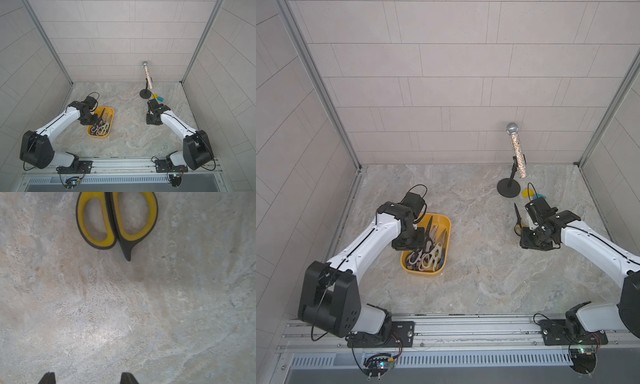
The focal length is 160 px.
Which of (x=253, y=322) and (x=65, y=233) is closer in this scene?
(x=65, y=233)

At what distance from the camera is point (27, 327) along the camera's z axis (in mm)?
161

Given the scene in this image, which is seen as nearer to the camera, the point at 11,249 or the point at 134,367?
the point at 11,249

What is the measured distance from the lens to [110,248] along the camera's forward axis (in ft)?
0.500

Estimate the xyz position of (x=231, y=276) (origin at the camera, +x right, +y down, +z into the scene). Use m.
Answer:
(0.088, -0.010, 0.170)

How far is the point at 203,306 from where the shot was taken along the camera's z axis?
6.85 inches

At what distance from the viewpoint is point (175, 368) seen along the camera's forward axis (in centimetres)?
18.7

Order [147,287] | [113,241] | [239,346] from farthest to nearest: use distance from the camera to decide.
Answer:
[239,346], [147,287], [113,241]

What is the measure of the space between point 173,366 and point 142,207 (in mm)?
152

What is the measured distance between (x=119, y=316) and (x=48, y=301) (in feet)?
0.251

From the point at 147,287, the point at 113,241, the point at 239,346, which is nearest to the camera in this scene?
the point at 113,241

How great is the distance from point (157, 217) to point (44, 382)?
145 millimetres

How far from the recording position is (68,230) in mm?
144

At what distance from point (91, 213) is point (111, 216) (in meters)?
0.021

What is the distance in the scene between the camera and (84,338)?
170mm

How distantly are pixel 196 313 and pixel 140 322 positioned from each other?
0.053m

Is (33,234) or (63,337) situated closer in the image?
(33,234)

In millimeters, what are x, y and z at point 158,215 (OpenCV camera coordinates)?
(25, -59, 151)

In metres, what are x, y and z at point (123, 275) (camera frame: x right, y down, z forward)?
(-0.006, -0.011, 0.159)

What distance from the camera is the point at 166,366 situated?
0.185 m

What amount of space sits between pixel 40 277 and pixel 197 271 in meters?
0.153

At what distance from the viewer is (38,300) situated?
6.11 inches

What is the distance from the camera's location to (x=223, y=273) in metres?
0.168
